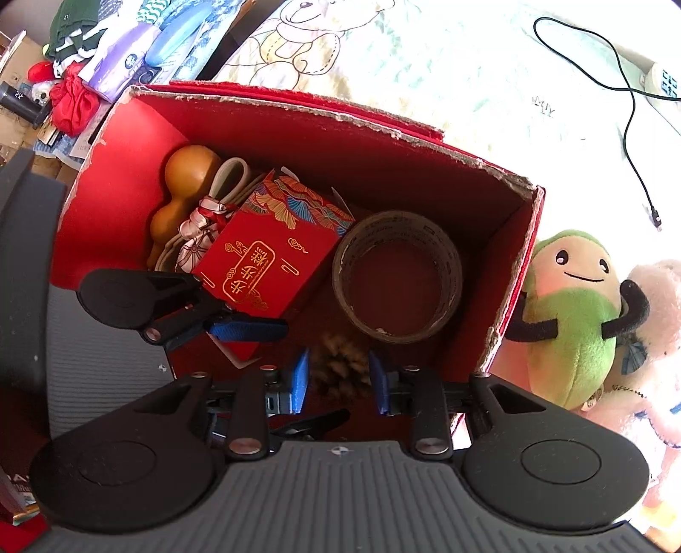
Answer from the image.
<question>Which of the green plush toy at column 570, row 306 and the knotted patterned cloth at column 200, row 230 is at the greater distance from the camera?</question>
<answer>The knotted patterned cloth</answer>
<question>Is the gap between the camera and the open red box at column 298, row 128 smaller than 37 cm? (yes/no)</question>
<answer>Yes</answer>
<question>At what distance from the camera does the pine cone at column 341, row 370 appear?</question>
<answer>21.2 cm</answer>
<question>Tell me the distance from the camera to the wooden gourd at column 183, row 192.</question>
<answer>24.9 cm</answer>
